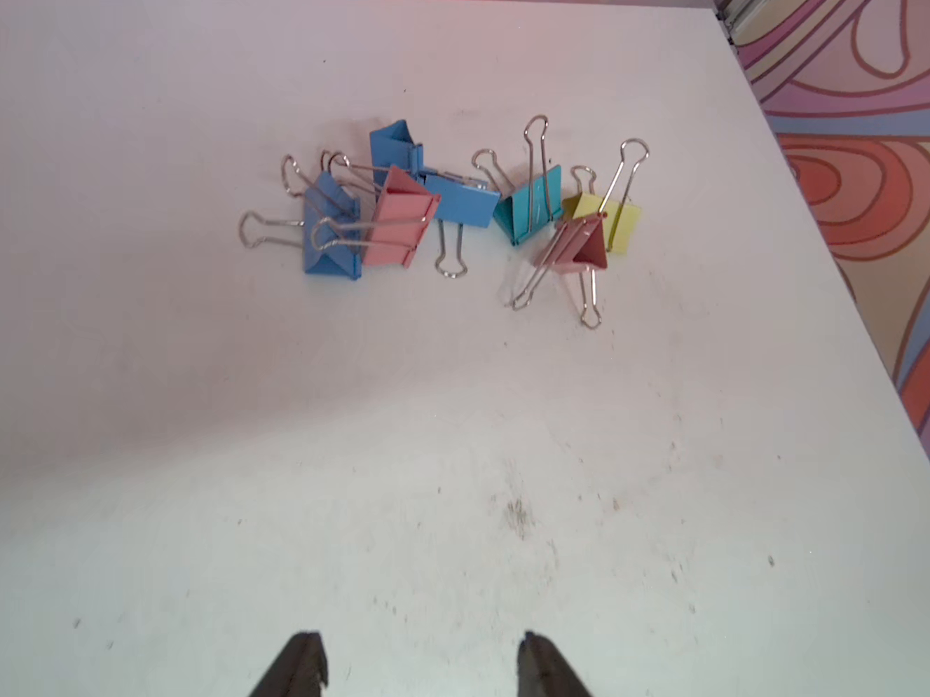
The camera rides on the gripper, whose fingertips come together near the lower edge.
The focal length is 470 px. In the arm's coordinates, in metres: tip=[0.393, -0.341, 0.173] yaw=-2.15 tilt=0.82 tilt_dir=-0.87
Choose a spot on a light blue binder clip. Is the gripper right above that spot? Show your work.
Light blue binder clip: pixel (393, 146)
Where the gripper would land: (325, 599)
Error right in the image: about 0.020 m
Error up in the image: about 0.227 m
Image right, in the arm's axes = (cos(yaw), sin(yaw)) = (cos(-2.15), sin(-2.15)) = (-0.547, -0.837)
Image up, in the arm's axes = (-sin(yaw), cos(yaw)) = (0.837, -0.547)
Move = error right * image right + error up * image up = 0.020 * (-0.547, -0.837) + 0.227 * (0.837, -0.547) = (0.179, -0.141) m
New position = tip + move = (0.393, -0.341) + (0.179, -0.141) = (0.572, -0.482) m
Length of the move = sqrt(0.179^2 + (-0.141)^2) = 0.228 m
Lined up (within 0.02 m)? 0.228 >= 0.02, so no
